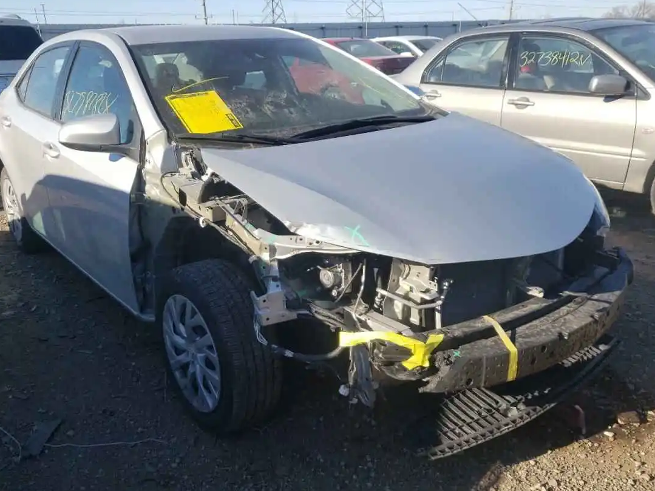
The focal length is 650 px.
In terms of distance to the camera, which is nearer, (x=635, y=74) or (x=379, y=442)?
(x=379, y=442)

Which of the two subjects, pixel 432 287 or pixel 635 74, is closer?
pixel 432 287

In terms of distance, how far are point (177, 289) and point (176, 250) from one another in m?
0.39

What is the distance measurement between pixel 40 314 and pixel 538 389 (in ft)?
10.3

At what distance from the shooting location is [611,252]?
9.79 feet

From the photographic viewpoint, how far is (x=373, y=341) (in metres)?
2.24

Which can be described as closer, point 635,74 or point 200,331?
point 200,331

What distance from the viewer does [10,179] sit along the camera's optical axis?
4.94 meters

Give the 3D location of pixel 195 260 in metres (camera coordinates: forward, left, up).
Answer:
(3.23, 0.66, -0.07)

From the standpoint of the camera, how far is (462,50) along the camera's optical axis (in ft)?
21.4

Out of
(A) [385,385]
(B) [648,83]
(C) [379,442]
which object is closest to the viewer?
(A) [385,385]

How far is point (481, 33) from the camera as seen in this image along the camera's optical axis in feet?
21.0

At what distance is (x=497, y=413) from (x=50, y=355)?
252 centimetres

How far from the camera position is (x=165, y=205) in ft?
9.96

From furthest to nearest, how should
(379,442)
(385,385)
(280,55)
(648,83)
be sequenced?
(648,83) > (280,55) > (379,442) > (385,385)

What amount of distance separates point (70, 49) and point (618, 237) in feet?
14.0

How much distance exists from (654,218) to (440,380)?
13.9ft

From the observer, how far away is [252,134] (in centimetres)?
311

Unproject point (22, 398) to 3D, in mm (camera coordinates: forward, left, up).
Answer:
(3251, 1559, -781)

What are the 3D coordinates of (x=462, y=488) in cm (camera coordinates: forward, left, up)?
(258, -54, -97)

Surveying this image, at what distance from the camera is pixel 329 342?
2.53 m

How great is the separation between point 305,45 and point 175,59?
0.91 m

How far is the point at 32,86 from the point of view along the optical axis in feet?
14.9
